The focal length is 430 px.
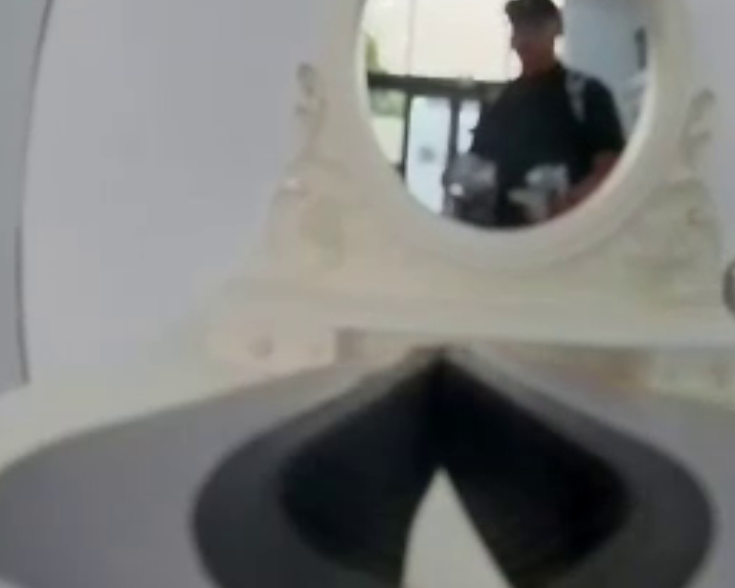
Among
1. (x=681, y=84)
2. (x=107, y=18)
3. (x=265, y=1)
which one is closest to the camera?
(x=681, y=84)

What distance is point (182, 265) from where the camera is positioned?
72.1cm

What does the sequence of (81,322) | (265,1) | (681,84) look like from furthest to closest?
(81,322), (265,1), (681,84)

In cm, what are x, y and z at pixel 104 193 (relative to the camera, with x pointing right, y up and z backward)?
(-48.8, 15.5, -74.3)

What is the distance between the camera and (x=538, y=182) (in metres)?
0.549

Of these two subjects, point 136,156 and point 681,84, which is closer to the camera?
point 681,84

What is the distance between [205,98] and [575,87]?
1.911 ft

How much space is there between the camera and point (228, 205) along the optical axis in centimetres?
67.2

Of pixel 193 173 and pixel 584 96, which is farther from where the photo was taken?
pixel 193 173

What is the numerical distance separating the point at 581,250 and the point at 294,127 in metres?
0.450

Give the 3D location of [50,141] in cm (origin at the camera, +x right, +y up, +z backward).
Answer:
(-66.0, 25.8, -76.7)

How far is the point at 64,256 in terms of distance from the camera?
0.808m

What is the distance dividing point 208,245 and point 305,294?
0.192 metres

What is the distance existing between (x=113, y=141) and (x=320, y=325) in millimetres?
536

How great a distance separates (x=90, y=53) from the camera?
2.285ft

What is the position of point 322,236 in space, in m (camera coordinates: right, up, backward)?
(-0.063, 0.078, -0.612)

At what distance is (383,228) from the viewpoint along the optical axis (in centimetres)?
59.6

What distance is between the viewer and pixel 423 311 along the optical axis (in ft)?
1.813

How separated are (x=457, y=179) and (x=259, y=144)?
1.009 feet

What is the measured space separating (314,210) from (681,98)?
21.20 inches

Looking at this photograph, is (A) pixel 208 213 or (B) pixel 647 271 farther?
(A) pixel 208 213

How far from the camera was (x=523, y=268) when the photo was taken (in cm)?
56.4

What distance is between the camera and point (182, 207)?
698mm
